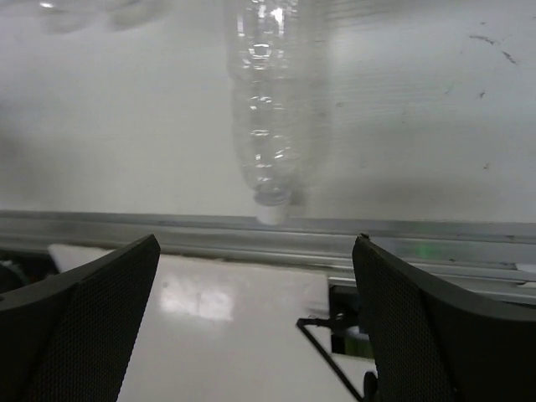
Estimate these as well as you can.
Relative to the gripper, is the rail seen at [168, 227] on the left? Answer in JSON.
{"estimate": true}
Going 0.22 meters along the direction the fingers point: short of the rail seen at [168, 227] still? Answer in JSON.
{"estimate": false}
